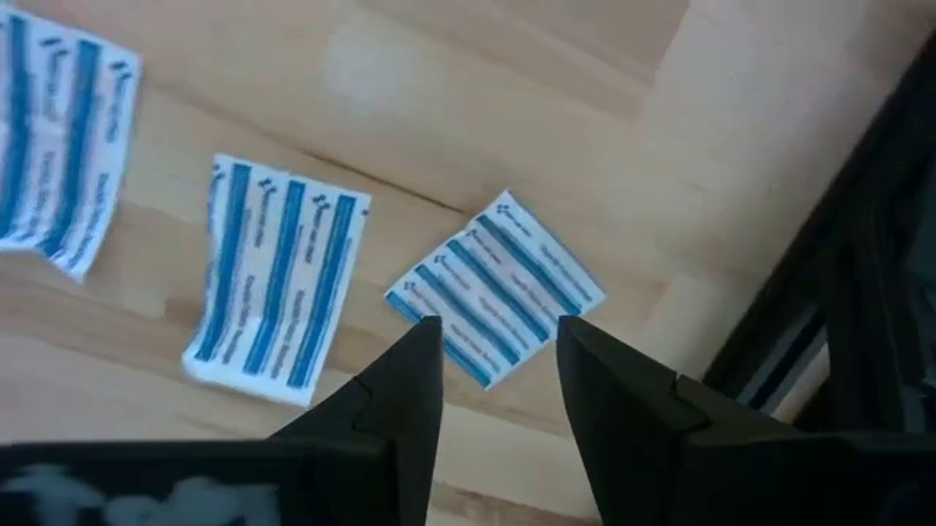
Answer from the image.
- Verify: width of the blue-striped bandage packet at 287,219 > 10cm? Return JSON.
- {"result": false}
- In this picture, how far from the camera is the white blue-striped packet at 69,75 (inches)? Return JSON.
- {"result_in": 6.0}
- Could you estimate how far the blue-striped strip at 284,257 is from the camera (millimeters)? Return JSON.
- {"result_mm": 180}
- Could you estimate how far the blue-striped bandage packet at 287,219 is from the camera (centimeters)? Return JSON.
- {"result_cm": 17.4}
